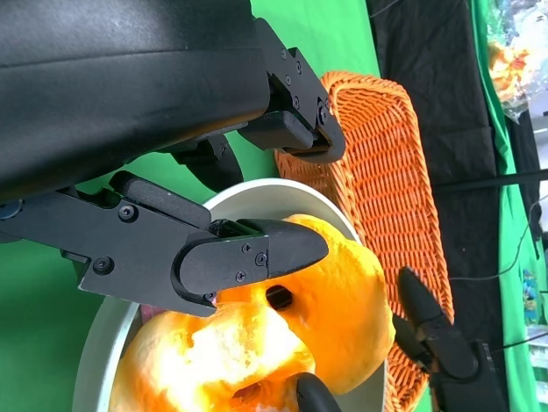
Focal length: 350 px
Q1. How big is the depth gap between pixel (488, 337) and pixel (290, 233)?
(A) 497 millimeters
(B) 732 millimeters
A1. (B)

Q2. Tell me the distance from the camera to pixel (534, 97).
(A) 842 millimeters
(B) 1500 millimeters
A2. (A)

Q3. How much farther off is pixel (263, 332) than pixel (96, 269)?
(A) 170 millimeters
(B) 261 millimeters
(C) 111 millimeters
(D) 72 millimeters
A3. (D)

Q4. Quick one: pixel (295, 263) or pixel (537, 282), which is farther out from the camera?
(A) pixel (537, 282)
(B) pixel (295, 263)
A4. (A)

Q5. In the actual world, pixel (290, 233) is how far from pixel (263, 332)?
(A) 35 millimeters
(B) 110 millimeters
(C) 62 millimeters
A5. (C)

Q6. need distance pixel (295, 263) to pixel (534, 97)
(A) 1947 millimeters
(B) 1005 millimeters
A6. (B)

